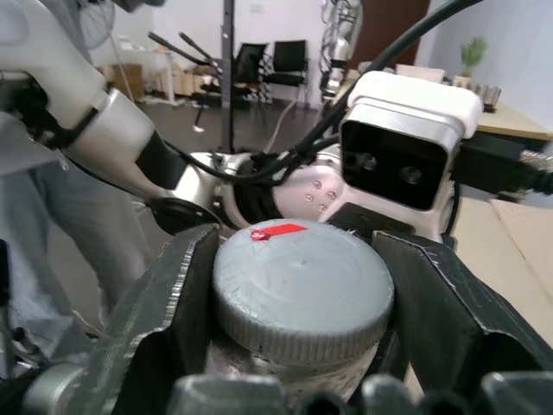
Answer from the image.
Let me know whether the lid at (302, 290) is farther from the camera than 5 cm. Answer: Yes
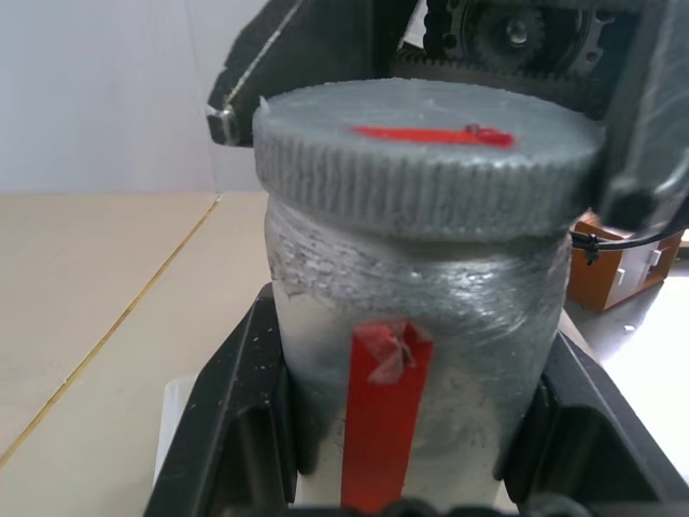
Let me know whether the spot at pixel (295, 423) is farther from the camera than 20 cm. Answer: No
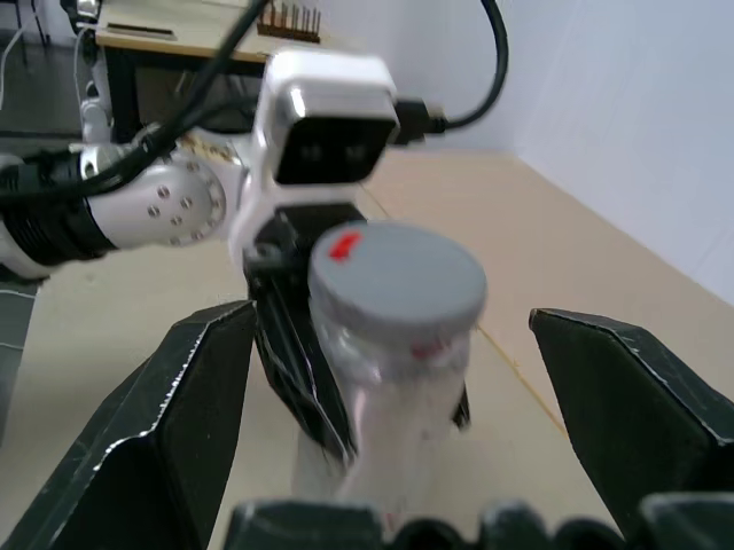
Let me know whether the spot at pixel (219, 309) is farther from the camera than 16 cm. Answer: No
